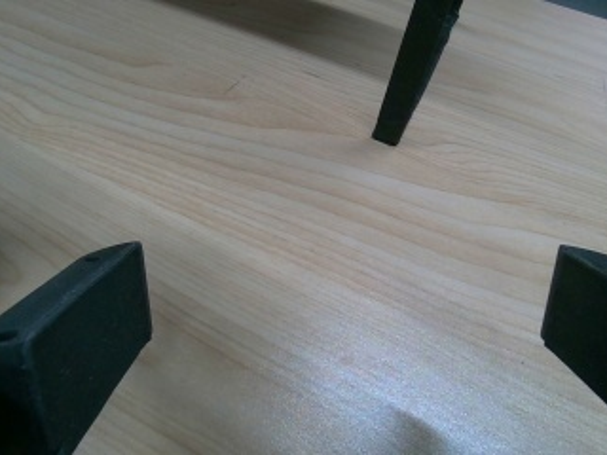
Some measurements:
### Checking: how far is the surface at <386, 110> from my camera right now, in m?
0.253 meters, roughly.

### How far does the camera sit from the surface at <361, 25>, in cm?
40.1 centimeters.

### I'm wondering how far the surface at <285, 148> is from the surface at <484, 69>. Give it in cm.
Around 23.6 centimeters, point to point.

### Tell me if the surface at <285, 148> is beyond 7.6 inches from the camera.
yes

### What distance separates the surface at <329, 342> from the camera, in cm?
Approximately 16.7 centimeters.

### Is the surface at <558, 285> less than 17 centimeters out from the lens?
yes

